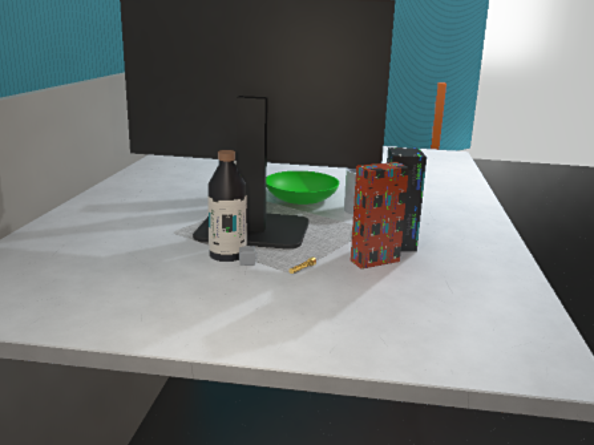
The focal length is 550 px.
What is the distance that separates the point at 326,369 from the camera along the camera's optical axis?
2.374 ft

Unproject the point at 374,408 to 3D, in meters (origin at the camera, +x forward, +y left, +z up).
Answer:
(1.967, -0.273, -0.654)

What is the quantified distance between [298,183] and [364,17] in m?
0.54

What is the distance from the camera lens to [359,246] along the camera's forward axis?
100.0cm

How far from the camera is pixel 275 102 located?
41.95 inches

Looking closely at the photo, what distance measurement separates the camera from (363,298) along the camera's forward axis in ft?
2.97

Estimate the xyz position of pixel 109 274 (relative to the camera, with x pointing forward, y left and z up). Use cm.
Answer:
(96.5, 31.9, -8.8)

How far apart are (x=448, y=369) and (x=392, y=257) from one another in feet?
1.08

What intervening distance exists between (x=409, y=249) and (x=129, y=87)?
63.8cm

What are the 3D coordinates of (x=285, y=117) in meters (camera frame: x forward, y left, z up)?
(1.073, 0.023, 0.205)

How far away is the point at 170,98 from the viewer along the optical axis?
1.09 metres

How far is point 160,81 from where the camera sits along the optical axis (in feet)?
3.56

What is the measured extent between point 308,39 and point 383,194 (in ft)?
1.06

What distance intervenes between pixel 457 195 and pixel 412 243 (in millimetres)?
424

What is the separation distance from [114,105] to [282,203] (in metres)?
0.55

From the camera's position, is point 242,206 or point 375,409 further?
point 375,409

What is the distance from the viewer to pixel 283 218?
1.21 m

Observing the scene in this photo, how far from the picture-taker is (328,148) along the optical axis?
42.57 inches

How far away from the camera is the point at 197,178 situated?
1.51m
